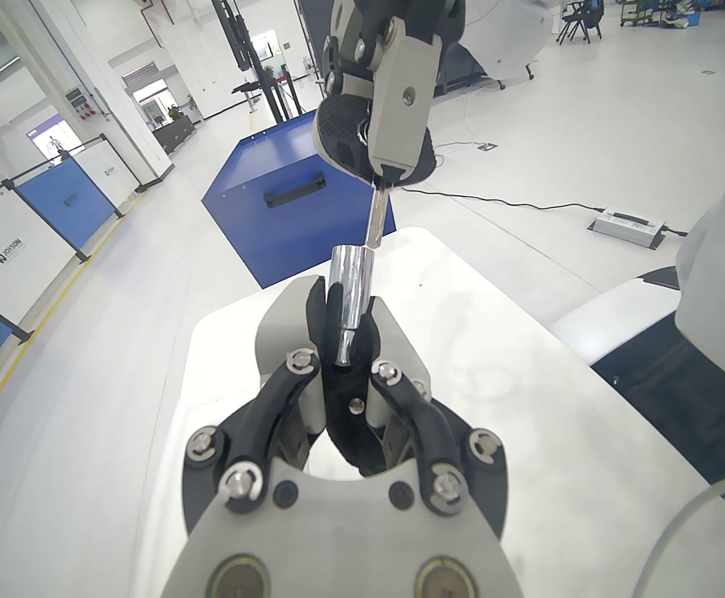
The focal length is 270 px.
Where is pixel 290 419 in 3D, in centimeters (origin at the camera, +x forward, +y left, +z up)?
(7.7, 1.6, -3.3)

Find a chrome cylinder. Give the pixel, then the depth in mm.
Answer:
(353, 283), 112 mm

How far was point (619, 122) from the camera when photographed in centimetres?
193.7

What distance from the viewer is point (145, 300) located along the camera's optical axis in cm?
209.8

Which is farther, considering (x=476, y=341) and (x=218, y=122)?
(x=218, y=122)

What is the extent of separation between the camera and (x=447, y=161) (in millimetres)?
2260

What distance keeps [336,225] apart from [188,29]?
7440 mm

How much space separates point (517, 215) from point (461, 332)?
1.49 meters

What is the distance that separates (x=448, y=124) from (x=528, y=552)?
11.667ft

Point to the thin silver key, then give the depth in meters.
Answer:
(376, 218), 0.125 meters

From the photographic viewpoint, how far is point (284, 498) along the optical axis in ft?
0.20

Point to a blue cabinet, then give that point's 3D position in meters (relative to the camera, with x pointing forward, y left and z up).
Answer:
(271, 186), at (0.591, 0.167, 0.258)

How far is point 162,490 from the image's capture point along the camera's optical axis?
336 millimetres

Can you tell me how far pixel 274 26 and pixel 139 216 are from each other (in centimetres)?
422.3

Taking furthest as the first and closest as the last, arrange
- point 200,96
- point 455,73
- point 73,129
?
point 200,96 > point 73,129 > point 455,73

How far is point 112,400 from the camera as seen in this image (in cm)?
142.3

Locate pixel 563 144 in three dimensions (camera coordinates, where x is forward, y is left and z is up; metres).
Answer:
(1.930, -1.630, 1.205)

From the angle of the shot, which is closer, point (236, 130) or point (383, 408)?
point (383, 408)

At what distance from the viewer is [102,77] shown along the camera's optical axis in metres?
4.04

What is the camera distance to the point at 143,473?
3.493ft
